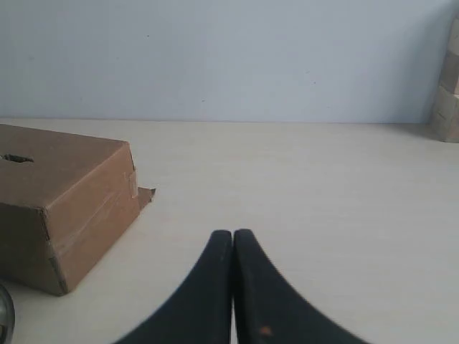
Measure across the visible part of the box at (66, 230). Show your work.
Real size ≈ 17.3 cm
Edge pixels: (58, 295), (79, 136)
Size in the image = sqrt((79 - 58)^2 + (295 - 136)^2) = 160 px
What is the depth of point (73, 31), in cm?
62.7
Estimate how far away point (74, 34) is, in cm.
63.0
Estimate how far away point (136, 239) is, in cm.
42.1
